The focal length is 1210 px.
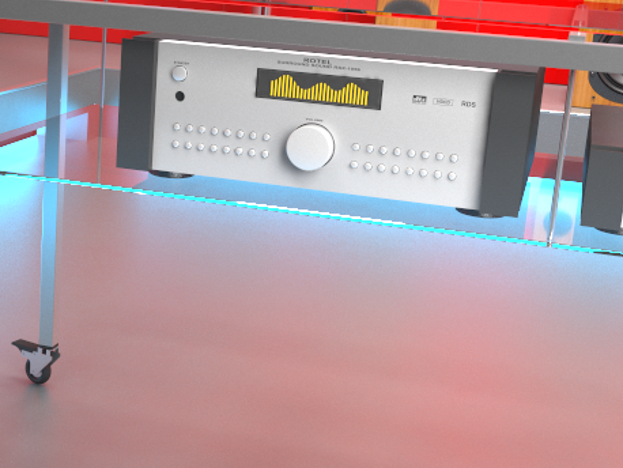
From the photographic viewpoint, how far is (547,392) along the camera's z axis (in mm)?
2173

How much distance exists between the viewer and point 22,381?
1.98 metres

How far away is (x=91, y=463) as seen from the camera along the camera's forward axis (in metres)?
1.72

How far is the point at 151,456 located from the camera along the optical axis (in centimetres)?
176

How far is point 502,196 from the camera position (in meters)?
1.23

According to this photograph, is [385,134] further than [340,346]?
No

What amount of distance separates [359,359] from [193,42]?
107 centimetres

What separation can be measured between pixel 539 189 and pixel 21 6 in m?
0.64

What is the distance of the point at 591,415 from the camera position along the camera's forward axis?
2.09m

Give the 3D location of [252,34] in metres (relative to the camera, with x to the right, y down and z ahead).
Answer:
(-0.06, -0.20, 1.22)

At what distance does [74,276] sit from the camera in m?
2.58

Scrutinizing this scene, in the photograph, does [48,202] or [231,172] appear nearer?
[231,172]

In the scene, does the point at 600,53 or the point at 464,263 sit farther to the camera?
the point at 464,263

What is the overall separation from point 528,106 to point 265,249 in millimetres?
1768

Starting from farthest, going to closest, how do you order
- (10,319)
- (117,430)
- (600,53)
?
1. (10,319)
2. (117,430)
3. (600,53)

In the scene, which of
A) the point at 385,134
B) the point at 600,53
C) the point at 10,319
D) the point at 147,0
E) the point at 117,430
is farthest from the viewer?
the point at 147,0

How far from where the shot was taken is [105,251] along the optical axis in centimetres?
280

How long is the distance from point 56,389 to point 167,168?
2.54ft

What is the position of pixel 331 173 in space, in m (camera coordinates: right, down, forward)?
(0.02, -0.06, 1.28)

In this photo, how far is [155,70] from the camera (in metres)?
1.29

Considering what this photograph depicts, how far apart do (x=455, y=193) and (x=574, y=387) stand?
1.06 m

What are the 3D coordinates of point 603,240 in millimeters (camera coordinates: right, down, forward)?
(288, 6, 1239)

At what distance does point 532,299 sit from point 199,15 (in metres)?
1.65
